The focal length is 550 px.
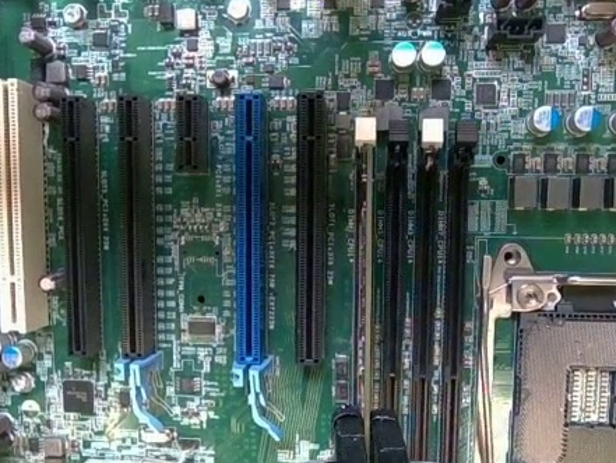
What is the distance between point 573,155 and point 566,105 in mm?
17

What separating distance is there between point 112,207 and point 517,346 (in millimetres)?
149

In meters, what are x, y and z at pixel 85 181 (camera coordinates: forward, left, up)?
(0.194, 0.078, 0.017)

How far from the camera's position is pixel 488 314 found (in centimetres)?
17.9

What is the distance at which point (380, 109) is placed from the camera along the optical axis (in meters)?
0.181

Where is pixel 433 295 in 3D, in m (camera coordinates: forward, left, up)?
(0.184, -0.042, -0.022)

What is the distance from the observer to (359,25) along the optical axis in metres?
0.187

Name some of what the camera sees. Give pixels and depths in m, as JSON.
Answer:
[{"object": "ram", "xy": [363, 272], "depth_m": 0.187}, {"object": "bare processor socket", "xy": [598, 383], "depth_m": 0.181}, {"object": "motherboard", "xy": [200, 221], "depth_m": 0.195}]

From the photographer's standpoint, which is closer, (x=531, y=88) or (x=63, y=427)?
(x=531, y=88)

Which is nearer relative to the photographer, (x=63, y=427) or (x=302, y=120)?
(x=302, y=120)

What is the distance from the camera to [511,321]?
18.3 cm

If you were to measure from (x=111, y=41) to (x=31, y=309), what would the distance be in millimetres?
97

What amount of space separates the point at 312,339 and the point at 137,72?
4.36 inches

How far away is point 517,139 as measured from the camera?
18.3cm

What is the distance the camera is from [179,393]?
0.197 metres

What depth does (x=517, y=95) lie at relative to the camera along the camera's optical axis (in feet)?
0.598

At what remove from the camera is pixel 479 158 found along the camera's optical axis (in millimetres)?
184
